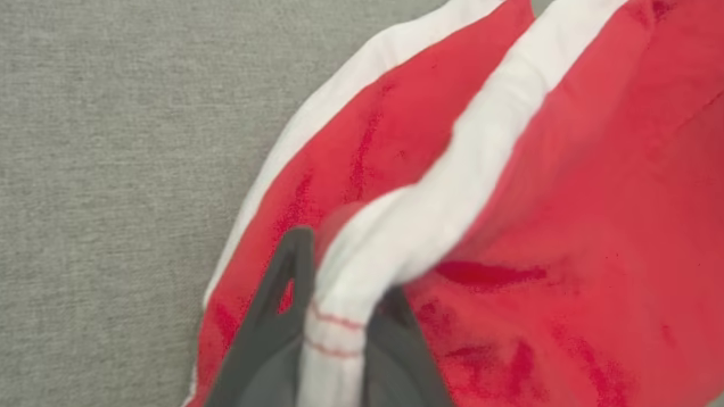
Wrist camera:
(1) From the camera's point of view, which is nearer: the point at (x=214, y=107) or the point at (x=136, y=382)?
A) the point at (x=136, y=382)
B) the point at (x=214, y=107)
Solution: A)
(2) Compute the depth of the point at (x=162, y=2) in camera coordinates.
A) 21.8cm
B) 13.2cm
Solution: A)
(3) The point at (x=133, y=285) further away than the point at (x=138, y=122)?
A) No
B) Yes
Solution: A)
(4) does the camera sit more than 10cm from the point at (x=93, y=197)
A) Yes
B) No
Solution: A)
